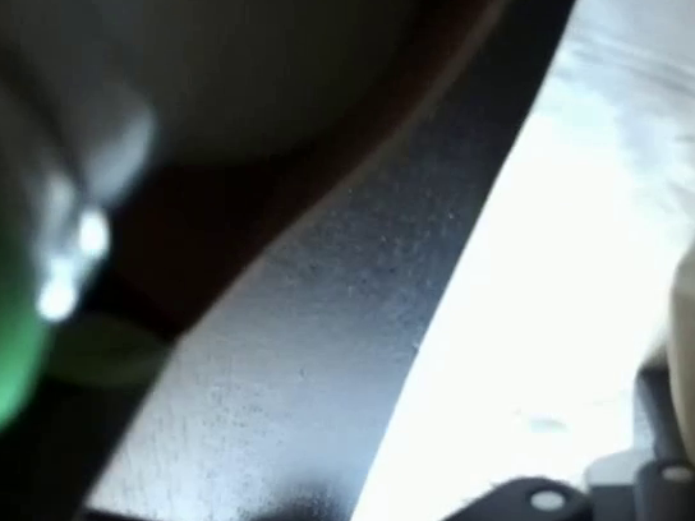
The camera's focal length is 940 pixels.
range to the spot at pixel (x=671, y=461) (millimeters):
123
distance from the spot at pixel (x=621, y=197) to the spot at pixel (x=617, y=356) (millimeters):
31
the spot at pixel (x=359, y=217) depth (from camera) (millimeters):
230
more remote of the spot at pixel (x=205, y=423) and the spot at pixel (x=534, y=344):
spot at pixel (x=205, y=423)
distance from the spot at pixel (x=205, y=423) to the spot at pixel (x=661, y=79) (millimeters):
180
